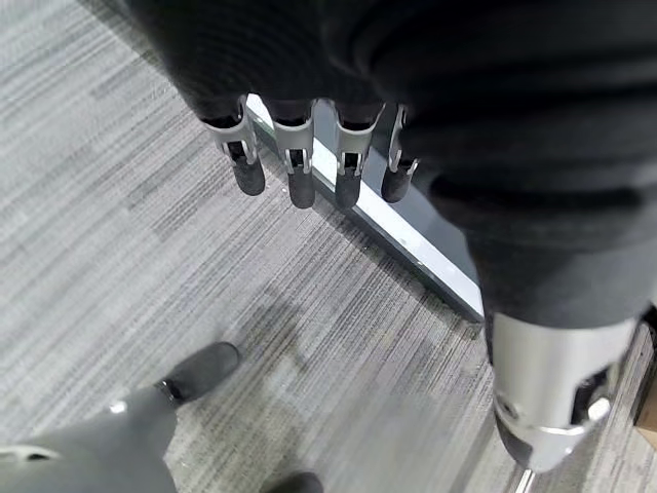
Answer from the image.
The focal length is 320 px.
Q: What distance is point (82, 88) from the camera at in centimeters? Just the number.
A: 55.1
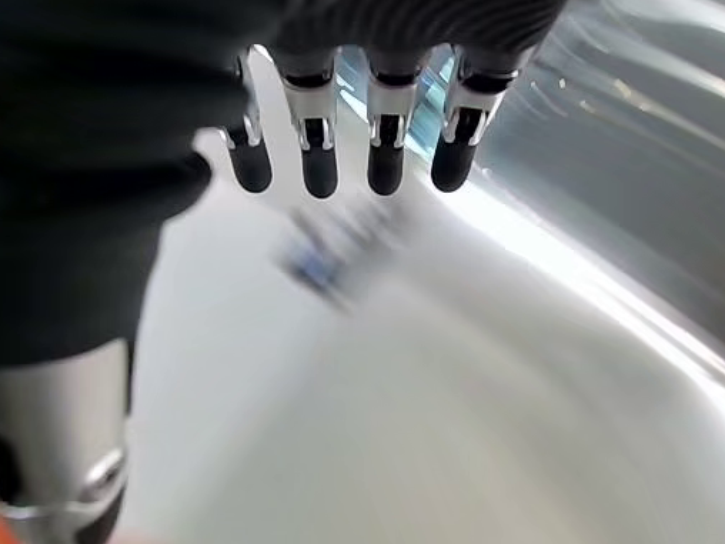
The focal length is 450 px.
Q: What distance is point (524, 34) from the camera at in centimeters? Just the number.
A: 10.3
